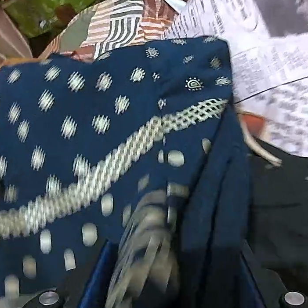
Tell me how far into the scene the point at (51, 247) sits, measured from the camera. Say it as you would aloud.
sixteen centimetres
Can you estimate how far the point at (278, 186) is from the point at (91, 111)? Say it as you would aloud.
fifteen centimetres
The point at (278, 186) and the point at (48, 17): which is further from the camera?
the point at (48, 17)
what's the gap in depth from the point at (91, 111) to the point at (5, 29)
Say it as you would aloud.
one hundred centimetres
